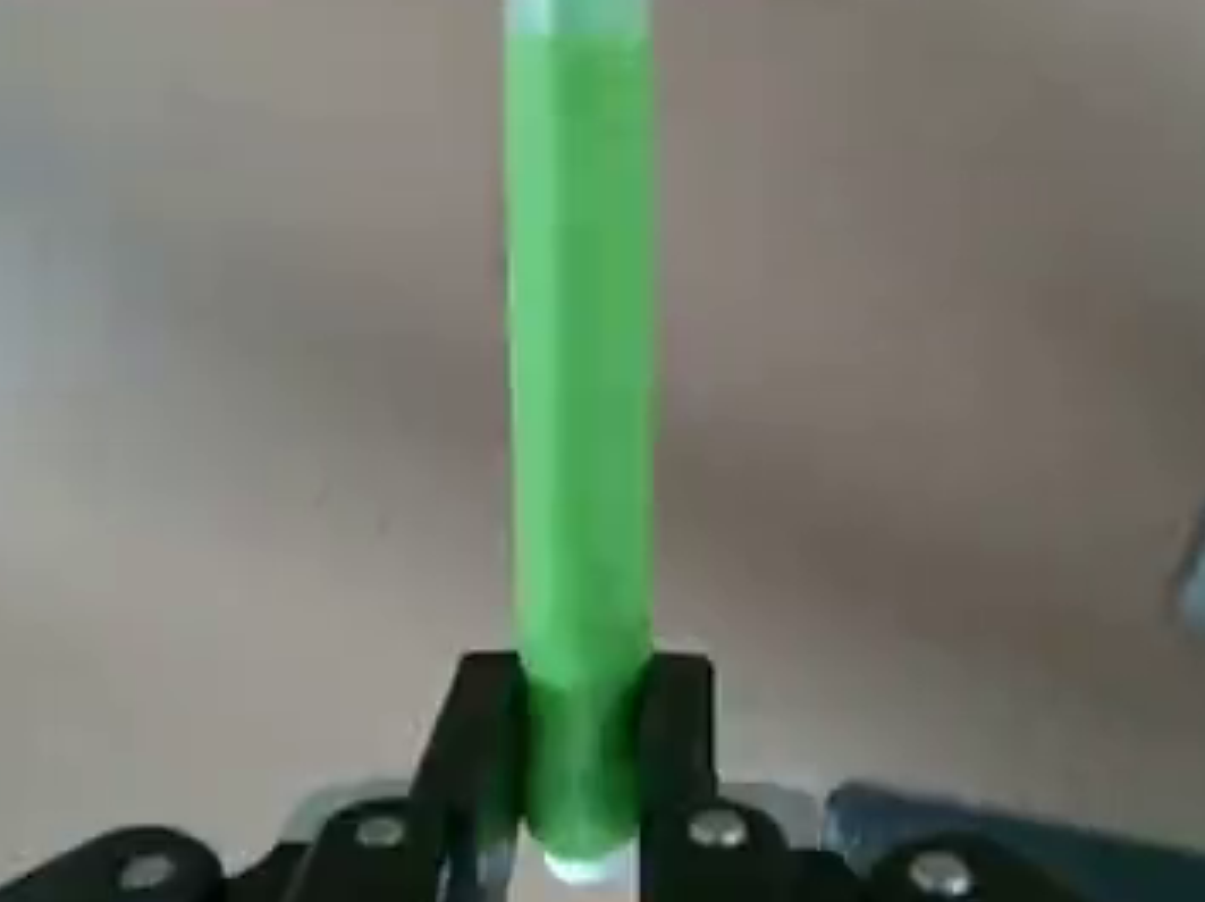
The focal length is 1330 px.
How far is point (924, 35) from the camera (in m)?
0.470
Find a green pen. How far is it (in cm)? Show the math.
Pixel: (580, 243)
Edge pixels: (505, 264), (655, 263)
Span in pixels = sqrt((655 - 505)^2 + (264 - 263)^2) = 150 px
Actual span ≈ 1.5 cm
Depth = focal length * actual span / span in pixels = 1330 * 1.5 / 150 = 13.3 cm
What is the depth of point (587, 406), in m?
0.135
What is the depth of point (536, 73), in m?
0.129
